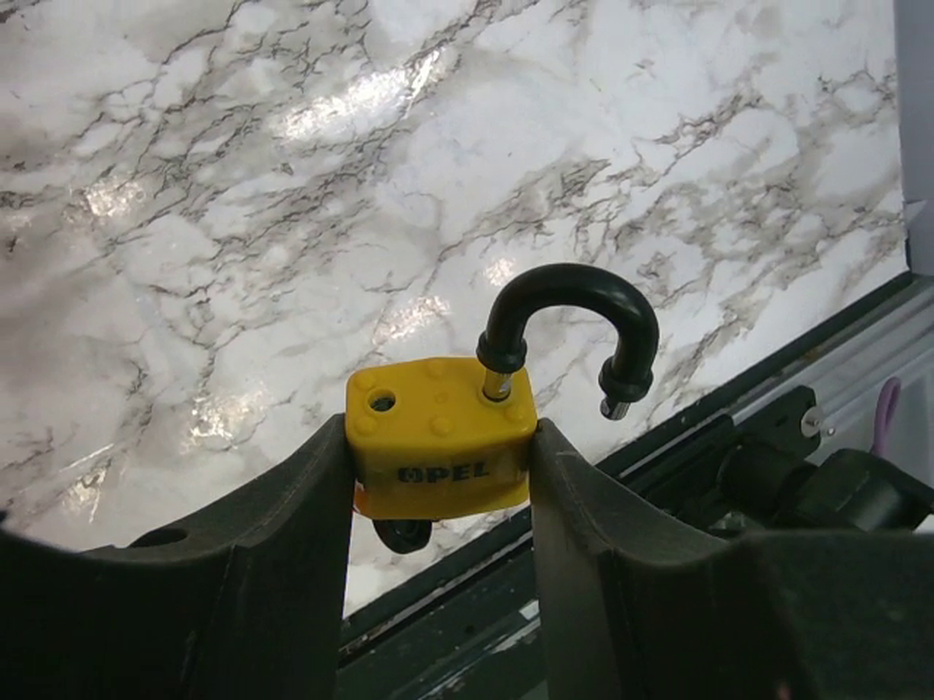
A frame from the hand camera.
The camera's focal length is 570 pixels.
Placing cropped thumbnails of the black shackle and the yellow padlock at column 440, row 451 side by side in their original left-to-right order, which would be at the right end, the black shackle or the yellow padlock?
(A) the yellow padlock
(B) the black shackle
(B)

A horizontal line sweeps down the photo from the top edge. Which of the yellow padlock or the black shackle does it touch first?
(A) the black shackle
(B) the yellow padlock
(A)

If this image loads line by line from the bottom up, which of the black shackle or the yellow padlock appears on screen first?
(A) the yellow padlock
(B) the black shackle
(A)

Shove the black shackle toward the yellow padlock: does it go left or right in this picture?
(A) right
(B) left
(B)

